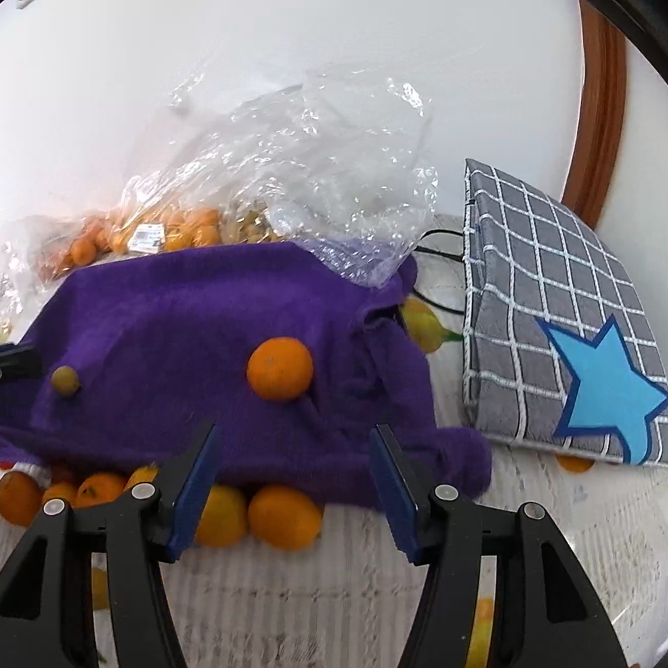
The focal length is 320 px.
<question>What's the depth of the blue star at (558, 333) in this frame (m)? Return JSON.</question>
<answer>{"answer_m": 0.196}</answer>
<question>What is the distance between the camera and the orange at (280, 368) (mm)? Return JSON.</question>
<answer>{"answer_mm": 183}</answer>
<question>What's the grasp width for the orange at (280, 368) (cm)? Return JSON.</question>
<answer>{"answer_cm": 4.1}</answer>
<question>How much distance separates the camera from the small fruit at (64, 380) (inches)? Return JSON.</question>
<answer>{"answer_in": 8.0}</answer>
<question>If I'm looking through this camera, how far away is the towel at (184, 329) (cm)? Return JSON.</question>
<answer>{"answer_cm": 25.4}</answer>
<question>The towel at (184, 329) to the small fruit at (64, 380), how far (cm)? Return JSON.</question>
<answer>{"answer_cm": 11.2}</answer>
